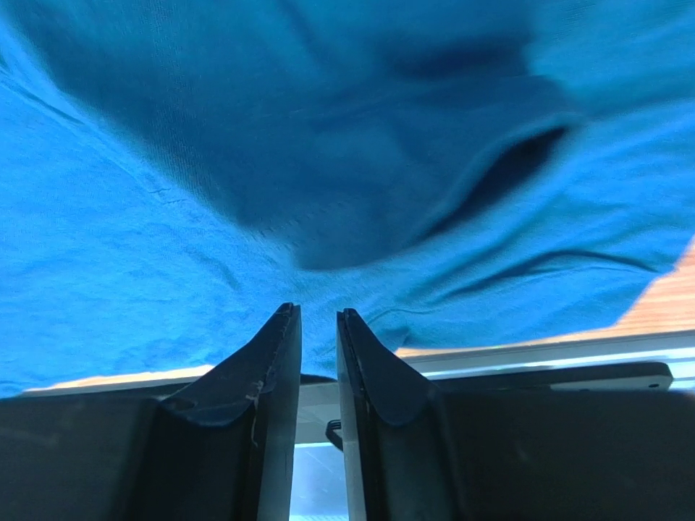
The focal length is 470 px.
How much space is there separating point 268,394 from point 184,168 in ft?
0.41

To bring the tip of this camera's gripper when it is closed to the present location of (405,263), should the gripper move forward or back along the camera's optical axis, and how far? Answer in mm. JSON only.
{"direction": "forward", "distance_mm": 77}

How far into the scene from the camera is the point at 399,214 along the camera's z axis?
19.9 cm

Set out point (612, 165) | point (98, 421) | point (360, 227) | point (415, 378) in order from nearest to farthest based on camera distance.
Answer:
point (98, 421) < point (415, 378) < point (612, 165) < point (360, 227)

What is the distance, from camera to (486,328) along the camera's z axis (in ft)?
0.90

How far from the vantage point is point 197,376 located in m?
0.34

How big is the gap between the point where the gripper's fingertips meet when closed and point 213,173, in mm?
74

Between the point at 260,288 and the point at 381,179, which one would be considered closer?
the point at 381,179

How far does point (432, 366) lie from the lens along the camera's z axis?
1.038 feet

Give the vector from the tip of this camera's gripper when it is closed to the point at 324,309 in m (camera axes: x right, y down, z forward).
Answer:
(-0.003, 0.010, 0.110)

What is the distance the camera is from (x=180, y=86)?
151mm

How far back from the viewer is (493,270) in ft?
0.76

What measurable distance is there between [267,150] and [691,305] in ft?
0.76

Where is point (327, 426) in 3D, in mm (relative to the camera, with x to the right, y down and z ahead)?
(-18, 142, 398)

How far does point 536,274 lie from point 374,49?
141 millimetres

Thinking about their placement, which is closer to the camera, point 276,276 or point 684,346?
point 276,276

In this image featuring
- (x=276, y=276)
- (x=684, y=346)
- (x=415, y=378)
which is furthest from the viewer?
(x=684, y=346)

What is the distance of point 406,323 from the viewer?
272mm

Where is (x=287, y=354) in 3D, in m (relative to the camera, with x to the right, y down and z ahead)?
(-0.014, 0.021, 0.104)

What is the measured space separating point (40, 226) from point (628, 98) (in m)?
0.24

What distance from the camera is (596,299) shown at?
0.820 ft

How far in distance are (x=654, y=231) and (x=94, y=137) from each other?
23.1cm

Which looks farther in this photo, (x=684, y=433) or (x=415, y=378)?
(x=415, y=378)

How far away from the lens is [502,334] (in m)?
0.28

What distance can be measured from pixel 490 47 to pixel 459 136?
3.3cm

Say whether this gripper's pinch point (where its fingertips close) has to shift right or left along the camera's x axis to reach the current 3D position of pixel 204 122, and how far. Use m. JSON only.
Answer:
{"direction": "left", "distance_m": 0.041}

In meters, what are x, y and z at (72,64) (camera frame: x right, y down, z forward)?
(-0.089, -0.063, 0.144)
